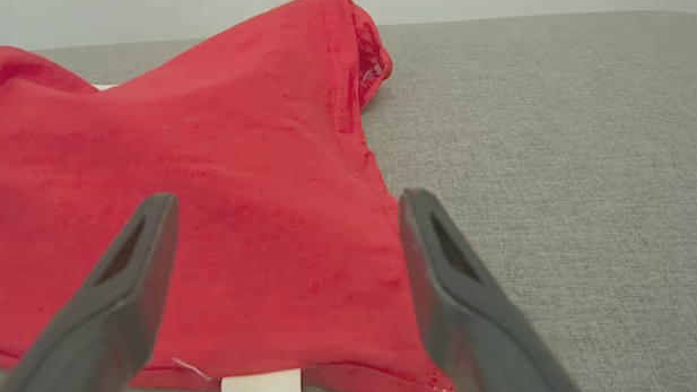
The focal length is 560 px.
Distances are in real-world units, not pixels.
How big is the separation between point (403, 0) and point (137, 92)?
44.1 cm

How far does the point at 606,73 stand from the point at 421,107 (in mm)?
126

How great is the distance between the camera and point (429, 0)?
0.626m

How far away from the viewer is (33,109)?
0.753ft

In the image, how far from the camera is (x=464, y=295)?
84 mm

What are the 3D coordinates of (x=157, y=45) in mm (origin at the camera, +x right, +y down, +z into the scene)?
(-155, -123, 442)

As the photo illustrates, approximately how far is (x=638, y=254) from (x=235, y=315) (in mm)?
160

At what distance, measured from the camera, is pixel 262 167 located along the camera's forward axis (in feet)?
0.719

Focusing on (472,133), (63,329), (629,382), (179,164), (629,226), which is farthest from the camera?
(472,133)

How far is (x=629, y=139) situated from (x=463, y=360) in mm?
252

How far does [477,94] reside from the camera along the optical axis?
33.1cm

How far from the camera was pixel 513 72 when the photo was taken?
36.0cm

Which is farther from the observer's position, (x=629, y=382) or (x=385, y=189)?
(x=385, y=189)

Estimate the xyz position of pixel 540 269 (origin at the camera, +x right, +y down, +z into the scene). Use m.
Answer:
(0.075, 0.029, 0.221)

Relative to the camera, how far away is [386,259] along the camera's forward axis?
0.194 m

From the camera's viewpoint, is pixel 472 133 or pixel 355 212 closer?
pixel 355 212

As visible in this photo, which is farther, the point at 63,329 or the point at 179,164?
the point at 179,164

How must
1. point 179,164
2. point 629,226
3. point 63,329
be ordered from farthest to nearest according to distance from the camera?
point 629,226, point 179,164, point 63,329

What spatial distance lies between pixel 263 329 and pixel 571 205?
0.148 metres

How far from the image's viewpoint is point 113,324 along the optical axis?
0.253ft

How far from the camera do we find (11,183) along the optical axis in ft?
0.692

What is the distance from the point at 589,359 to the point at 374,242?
8.2cm

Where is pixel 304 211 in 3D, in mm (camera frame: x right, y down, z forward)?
(-16, 6, 203)
